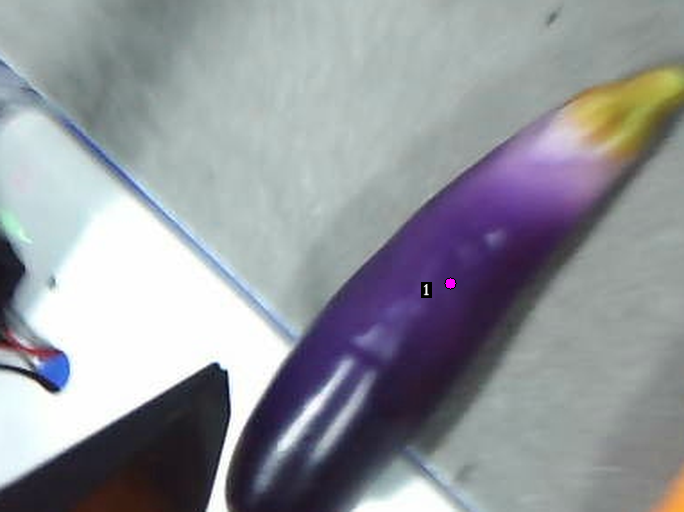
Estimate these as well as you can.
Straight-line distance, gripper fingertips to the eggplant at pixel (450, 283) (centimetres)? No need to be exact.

12 cm

